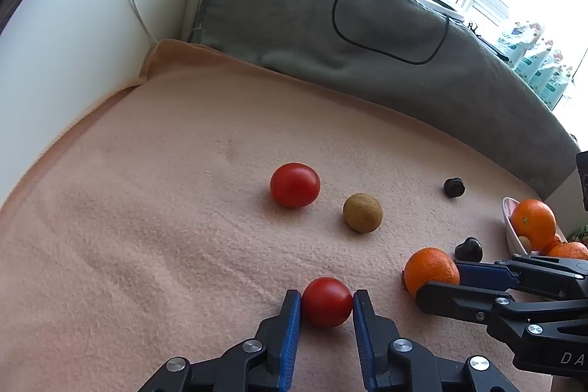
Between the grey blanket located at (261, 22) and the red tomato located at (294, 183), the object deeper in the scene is the grey blanket.
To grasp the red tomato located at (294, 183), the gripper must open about 1.3 in.
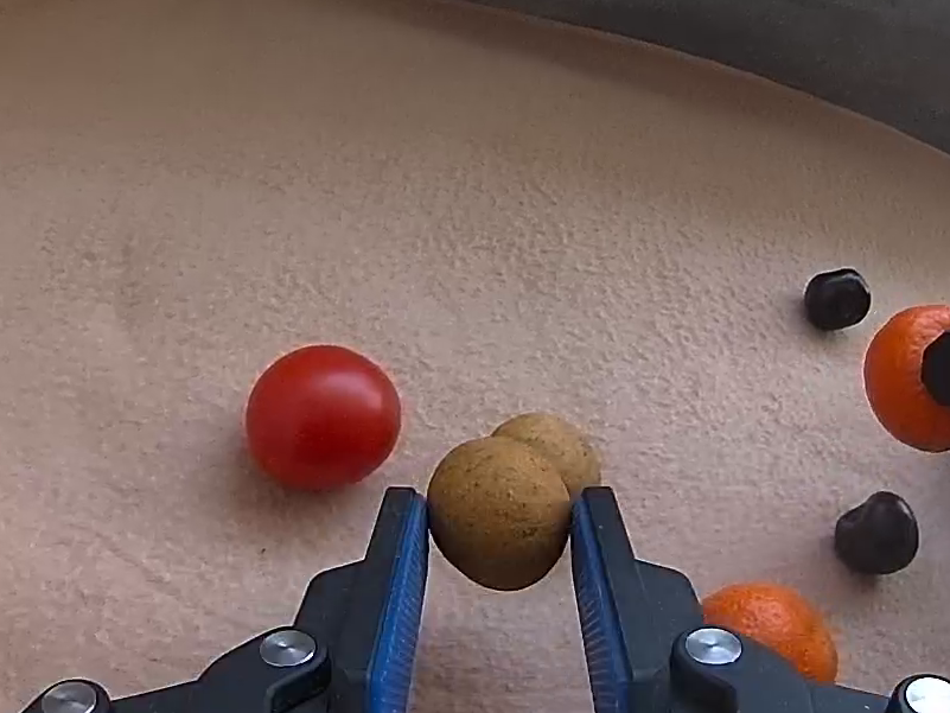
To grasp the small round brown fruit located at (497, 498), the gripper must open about 1.0 in.
